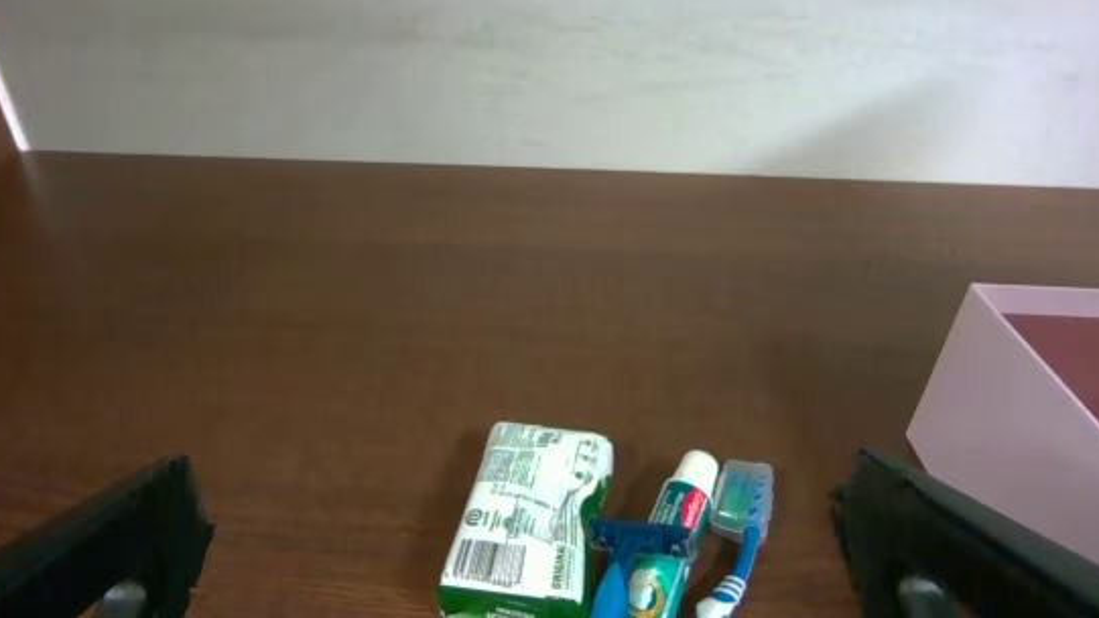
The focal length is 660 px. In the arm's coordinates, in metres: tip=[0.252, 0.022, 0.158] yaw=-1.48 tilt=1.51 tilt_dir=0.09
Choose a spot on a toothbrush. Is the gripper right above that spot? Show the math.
Toothbrush: at (744, 486)
Going straight down, the gripper lands: below the picture
Offset right in the picture ≈ 0.099 m
Offset up in the picture ≈ 0.134 m
Picture right, in the arm's axes = (cos(yaw), sin(yaw)) = (cos(-1.48), sin(-1.48)) = (0.091, -0.996)
Picture up, in the arm's axes = (-sin(yaw), cos(yaw)) = (0.996, 0.091)
Move = offset right * picture right + offset up * picture up = 0.099 * (0.091, -0.996) + 0.134 * (0.996, 0.091) = (0.142, -0.086) m
New position = tip + move = (0.252, 0.022) + (0.142, -0.086) = (0.394, -0.064) m
Distance to move = sqrt(0.142^2 + (-0.086)^2) = 0.166 m
Lined up (within 0.02 m)? 0.166 >= 0.02, so no
